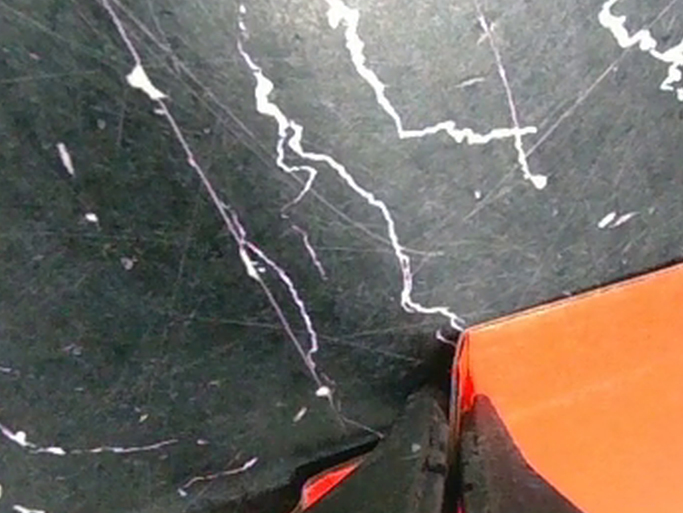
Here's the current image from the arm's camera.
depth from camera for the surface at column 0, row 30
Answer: It's about 9.3 centimeters away.
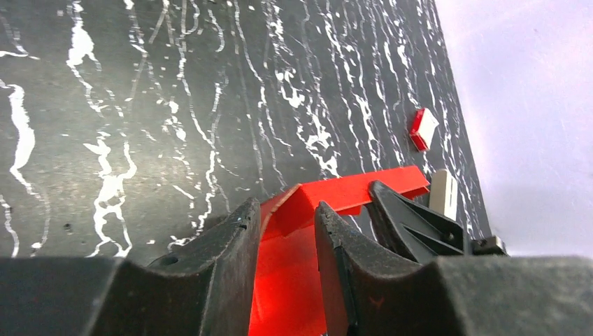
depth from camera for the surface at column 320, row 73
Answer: It's about 36.2 centimeters away.
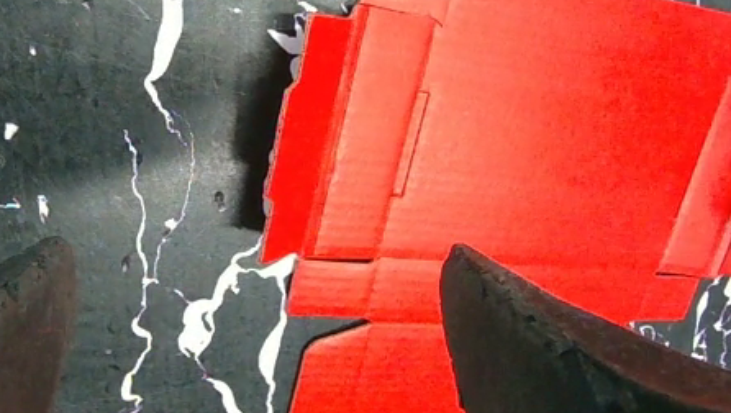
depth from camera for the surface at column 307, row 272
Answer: It's about 23.3 centimeters away.
